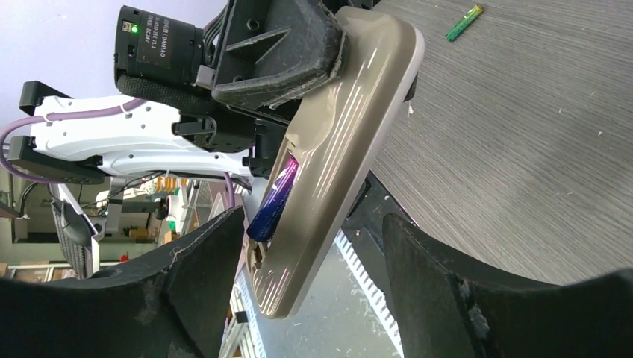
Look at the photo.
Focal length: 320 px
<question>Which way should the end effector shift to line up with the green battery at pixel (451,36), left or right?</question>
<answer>Right, that's it.</answer>
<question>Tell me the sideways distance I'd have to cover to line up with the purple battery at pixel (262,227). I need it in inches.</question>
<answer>Best guess: 0.8in to the left.</answer>
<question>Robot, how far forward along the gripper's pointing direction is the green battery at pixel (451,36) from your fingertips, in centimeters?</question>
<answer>About 26.9cm along the axis.</answer>
